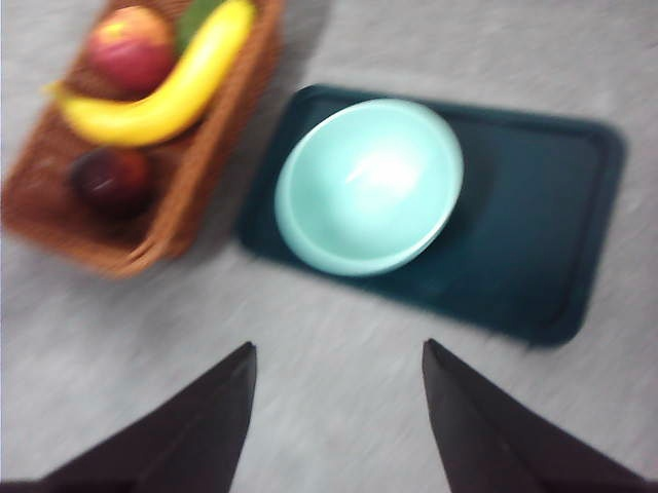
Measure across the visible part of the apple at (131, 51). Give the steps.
Physical size ≈ 7.3 cm
Edges: (107, 77), (163, 20)
Apparent size = √((163 − 107)² + (77 − 20)²) = 80 px
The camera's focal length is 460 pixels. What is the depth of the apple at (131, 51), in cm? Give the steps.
Depth = focal length × physical size / apparent size = 460 × 7.3 / 80 = 42.0 cm
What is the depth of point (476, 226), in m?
0.33
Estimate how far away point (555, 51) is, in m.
0.36
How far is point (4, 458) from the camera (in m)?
0.39
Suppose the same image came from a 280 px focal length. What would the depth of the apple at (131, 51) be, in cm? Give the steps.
Depth = focal length × physical size / apparent size = 280 × 7.3 / 80 = 25.6 cm
